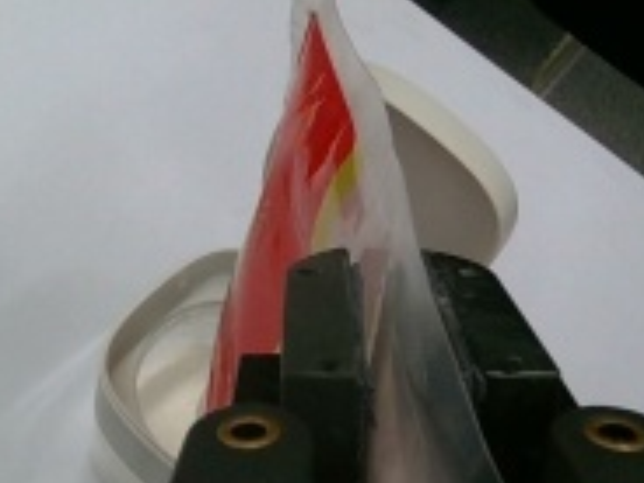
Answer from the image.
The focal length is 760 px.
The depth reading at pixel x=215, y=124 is 404 mm.
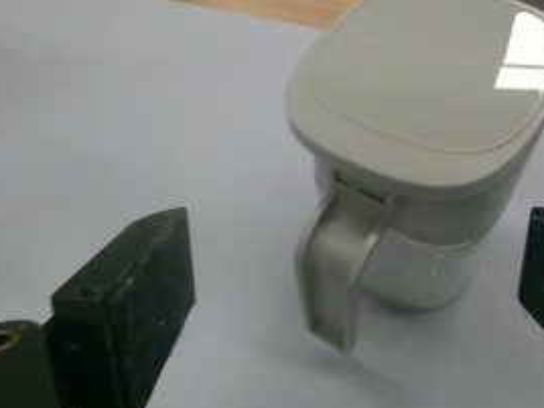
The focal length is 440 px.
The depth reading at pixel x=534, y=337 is 182 mm.
